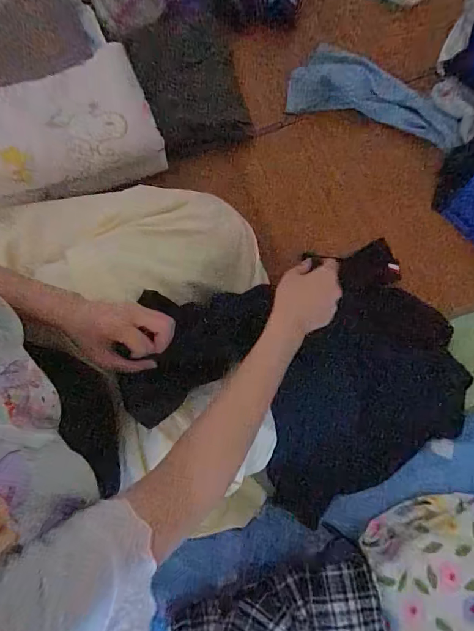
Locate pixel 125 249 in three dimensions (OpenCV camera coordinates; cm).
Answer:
(-14.6, -8.5, 52.1)

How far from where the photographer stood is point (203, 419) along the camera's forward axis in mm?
401

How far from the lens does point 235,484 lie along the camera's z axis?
51.9cm

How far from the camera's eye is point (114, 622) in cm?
26.5

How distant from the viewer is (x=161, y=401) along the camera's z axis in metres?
0.484

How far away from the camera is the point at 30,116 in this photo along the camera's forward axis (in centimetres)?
60.2

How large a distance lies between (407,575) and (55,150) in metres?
0.755

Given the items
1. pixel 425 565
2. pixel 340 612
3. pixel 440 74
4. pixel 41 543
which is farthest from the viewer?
pixel 440 74

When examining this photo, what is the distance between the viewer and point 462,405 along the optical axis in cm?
66.8

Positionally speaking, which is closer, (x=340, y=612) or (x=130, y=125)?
(x=340, y=612)

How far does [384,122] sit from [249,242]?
0.409 meters

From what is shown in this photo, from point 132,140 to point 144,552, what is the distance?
0.558m

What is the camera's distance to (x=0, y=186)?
586mm

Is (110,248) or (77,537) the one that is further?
(110,248)

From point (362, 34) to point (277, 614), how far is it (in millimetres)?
1158

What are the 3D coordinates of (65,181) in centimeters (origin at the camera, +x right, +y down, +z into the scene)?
(-25.8, -20.1, 60.0)

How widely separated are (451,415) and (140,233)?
1.794 feet

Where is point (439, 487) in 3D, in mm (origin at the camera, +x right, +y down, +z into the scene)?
(293, 253, 620)

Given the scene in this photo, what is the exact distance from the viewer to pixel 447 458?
637 millimetres

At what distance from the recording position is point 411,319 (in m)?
0.704

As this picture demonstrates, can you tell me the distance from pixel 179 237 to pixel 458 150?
574 millimetres

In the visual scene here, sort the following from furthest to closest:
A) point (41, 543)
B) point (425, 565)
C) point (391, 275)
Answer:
point (391, 275) > point (425, 565) > point (41, 543)

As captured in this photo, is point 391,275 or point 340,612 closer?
point 340,612
